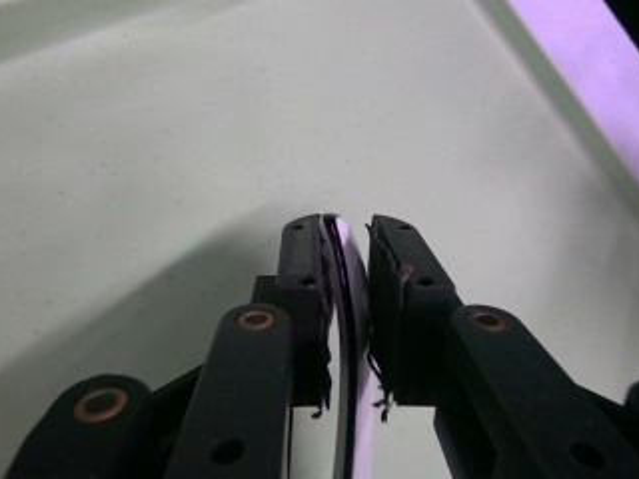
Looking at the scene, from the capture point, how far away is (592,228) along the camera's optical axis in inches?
8.80

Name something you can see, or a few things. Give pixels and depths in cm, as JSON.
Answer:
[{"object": "thin white handle", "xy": [348, 290], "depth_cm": 8.7}]

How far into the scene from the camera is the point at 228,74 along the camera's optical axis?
5.02 inches

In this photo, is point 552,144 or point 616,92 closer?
point 552,144

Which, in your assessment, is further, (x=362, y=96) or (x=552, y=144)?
(x=552, y=144)

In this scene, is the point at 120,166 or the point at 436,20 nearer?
the point at 120,166

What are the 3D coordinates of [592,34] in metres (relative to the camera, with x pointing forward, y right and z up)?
(0.326, 0.202, 0.152)

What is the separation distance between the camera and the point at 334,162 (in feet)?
0.46

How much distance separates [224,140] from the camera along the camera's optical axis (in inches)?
4.71

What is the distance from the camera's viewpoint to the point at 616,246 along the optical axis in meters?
0.23

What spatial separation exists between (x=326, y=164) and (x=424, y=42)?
0.316 feet

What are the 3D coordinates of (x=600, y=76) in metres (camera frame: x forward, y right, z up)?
(0.308, 0.196, 0.114)

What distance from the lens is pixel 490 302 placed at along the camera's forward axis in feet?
0.53

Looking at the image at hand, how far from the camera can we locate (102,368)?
0.09 metres

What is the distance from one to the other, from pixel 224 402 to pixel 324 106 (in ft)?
0.38

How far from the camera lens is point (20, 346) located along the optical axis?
79 mm

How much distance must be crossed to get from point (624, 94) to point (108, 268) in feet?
1.22

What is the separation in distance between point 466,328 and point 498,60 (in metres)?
0.20
